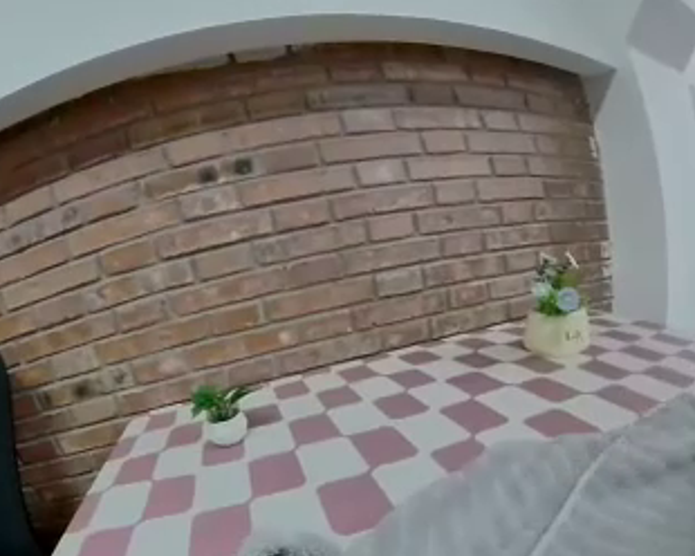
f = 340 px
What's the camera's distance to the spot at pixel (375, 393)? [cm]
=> It's 55.6 centimeters away.
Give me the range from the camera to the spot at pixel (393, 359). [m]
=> 0.724 meters from the camera.
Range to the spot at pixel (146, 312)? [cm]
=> Depth: 60.2 centimeters.
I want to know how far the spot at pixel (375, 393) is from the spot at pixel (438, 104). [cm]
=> The distance is about 68.8 centimeters.
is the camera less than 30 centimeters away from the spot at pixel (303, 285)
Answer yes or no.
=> no
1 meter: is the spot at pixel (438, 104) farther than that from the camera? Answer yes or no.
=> no
